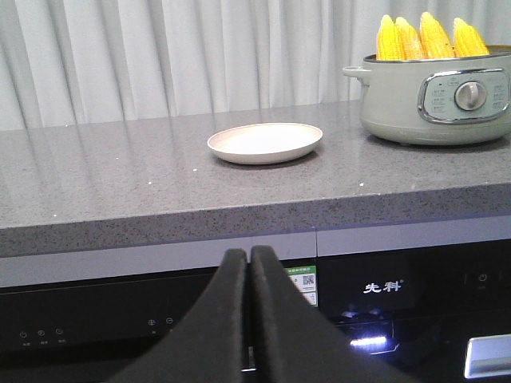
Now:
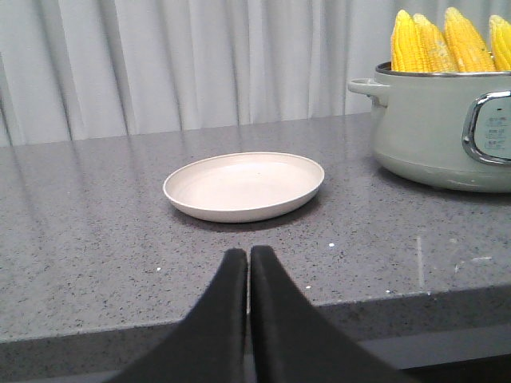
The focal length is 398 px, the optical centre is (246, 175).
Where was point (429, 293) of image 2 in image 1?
[379, 194]
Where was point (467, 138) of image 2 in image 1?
[420, 106]
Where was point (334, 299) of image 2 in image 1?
[320, 197]
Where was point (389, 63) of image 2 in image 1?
[374, 55]
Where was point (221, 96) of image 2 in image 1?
[246, 85]
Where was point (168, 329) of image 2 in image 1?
[218, 212]
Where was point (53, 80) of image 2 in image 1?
[112, 71]
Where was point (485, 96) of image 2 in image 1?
[432, 75]
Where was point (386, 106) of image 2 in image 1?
[368, 85]
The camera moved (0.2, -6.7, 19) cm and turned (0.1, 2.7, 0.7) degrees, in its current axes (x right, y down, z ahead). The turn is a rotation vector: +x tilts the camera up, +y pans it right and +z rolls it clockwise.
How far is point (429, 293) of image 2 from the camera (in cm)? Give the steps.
Same point in image 1: (379, 194)
Lens distortion: small
Without the rotation = (379, 194) rotated by (-0.1, -2.7, -0.7) degrees = (359, 193)
Disparity in y = 193 - 293 = -100 px
Pixels from centre = 193 - 175 = 18 px
Depth = (focal length * move down - pixels from centre * move ahead) / disparity = (398 * (-6.7) - 18 * 19) / (-100) = (-2666.6 - 342) / (-100) = -3008.6 / (-100) = 30.1 cm
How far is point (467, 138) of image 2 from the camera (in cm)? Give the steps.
Same point in image 1: (420, 106)
Lens distortion: small
Without the rotation = (420, 106) rotated by (-0.1, -2.7, -0.7) degrees = (397, 106)
Disparity in x = 397 - 467 = -70 px
Pixels from centre = 397 - 246 = 151 px
Depth = (focal length * move right - pixels from centre * move ahead) / disparity = (398 * 0.2 - 151 * 19) / (-70) = (79.6 - 2869) / (-70) = -2789.4 / (-70) = 39.8 cm
